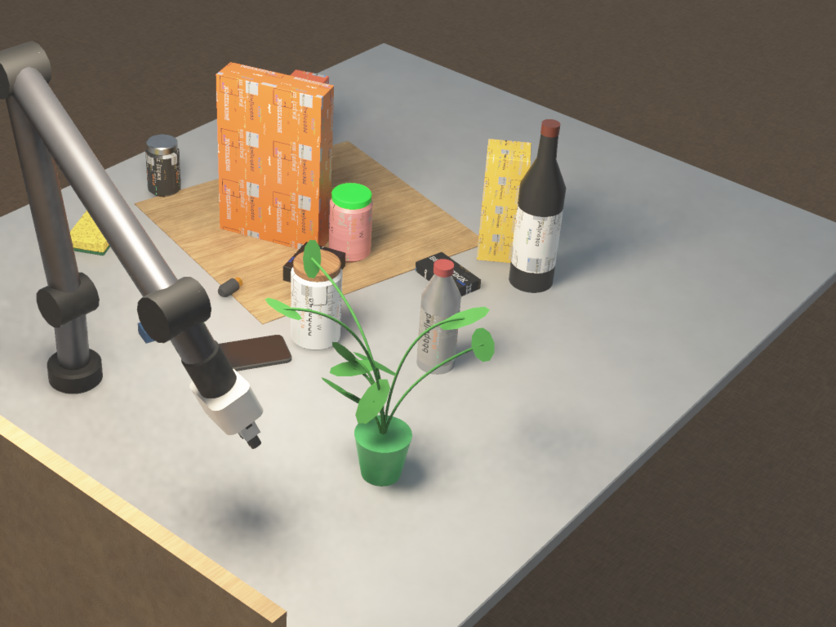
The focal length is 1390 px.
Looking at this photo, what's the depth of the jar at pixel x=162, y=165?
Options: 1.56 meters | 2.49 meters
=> 2.49 meters
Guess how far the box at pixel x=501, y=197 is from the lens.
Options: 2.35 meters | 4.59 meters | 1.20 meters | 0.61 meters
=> 2.35 meters
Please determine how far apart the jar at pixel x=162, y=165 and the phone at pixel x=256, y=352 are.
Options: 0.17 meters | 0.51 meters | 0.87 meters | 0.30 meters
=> 0.51 meters
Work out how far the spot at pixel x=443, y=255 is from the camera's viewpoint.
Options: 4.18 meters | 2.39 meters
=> 2.39 meters
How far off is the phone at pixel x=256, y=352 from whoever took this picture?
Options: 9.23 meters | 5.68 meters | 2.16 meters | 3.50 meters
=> 2.16 meters
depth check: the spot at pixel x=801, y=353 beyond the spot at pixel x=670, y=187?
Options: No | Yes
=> Yes
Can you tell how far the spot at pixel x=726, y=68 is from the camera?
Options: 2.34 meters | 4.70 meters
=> 4.70 meters
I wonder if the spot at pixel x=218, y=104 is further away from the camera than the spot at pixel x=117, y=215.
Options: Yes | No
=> Yes
